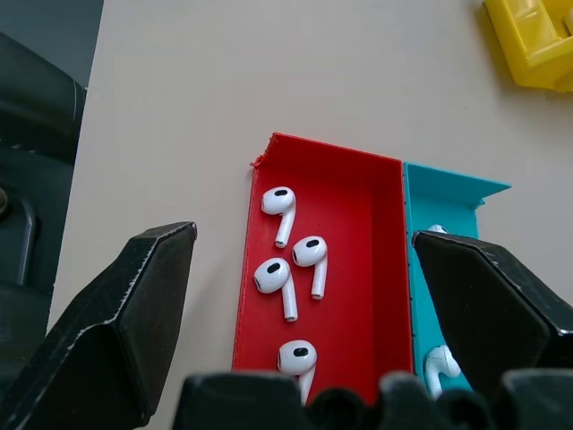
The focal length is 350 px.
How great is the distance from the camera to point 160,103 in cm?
19.6

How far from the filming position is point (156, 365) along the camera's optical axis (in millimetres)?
71

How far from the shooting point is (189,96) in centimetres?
20.2

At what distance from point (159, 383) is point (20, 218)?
0.883 meters

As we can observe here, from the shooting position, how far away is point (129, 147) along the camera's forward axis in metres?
0.182

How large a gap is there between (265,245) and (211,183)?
4.4 cm

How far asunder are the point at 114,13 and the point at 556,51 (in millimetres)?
297

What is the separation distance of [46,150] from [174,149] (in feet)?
0.958

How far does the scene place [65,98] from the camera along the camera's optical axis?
37.0 cm

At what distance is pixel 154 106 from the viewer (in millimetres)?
194

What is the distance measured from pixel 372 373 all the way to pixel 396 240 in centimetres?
6.6

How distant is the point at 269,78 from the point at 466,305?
0.185 metres

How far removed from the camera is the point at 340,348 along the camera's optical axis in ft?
0.559

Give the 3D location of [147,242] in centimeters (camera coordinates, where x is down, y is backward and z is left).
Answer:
(0.6, -7.3, 2.8)

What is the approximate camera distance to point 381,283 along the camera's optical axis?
18.1 cm

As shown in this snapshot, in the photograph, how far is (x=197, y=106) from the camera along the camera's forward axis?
0.201 meters

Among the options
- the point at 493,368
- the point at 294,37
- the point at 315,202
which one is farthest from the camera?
the point at 294,37

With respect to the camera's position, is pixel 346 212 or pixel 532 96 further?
pixel 532 96

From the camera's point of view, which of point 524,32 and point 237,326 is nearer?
point 237,326

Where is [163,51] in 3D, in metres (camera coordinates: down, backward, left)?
(-0.097, -0.208, 0.071)

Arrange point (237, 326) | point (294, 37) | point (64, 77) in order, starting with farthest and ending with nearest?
point (64, 77) → point (294, 37) → point (237, 326)

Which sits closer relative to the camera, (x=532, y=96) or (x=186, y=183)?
(x=186, y=183)

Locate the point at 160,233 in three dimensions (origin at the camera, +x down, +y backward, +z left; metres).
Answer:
(0.004, -0.080, 0.028)
